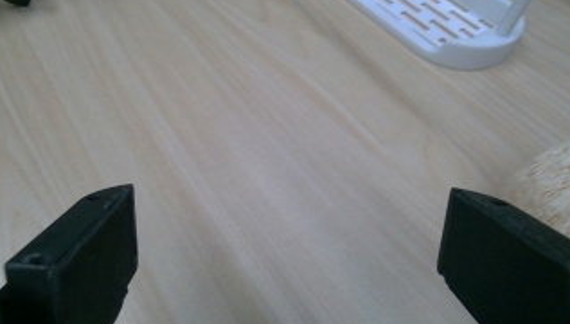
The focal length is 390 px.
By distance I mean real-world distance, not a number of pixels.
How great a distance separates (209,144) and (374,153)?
80 mm

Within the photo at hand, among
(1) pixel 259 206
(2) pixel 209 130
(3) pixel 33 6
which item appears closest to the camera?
(1) pixel 259 206

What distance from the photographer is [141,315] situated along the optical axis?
141 millimetres

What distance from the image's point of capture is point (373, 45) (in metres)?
0.240

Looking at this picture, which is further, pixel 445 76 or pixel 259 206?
pixel 445 76

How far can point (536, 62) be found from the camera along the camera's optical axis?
24.2 cm

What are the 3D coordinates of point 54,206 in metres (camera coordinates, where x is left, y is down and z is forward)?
(0.103, 0.020, 0.164)

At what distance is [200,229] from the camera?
0.163 m

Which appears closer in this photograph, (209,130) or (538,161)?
(538,161)

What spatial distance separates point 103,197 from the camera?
3.30 inches

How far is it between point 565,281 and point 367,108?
151mm

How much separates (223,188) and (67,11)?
0.170 meters

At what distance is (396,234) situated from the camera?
17.0 cm

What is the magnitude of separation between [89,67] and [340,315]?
0.612 ft

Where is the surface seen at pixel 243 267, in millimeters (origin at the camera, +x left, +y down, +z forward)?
(17, 43, 155)

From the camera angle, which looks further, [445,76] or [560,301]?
[445,76]

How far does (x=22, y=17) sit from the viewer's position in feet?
0.777

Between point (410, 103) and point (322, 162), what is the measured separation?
0.064m

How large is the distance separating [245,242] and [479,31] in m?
0.197

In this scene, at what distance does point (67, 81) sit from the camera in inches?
8.19

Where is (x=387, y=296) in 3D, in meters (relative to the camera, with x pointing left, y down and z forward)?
(-0.040, 0.052, 0.154)

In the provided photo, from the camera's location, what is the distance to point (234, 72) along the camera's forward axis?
0.720ft

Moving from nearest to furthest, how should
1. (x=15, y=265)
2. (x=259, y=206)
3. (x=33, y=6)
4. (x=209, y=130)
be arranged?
(x=15, y=265) → (x=259, y=206) → (x=209, y=130) → (x=33, y=6)
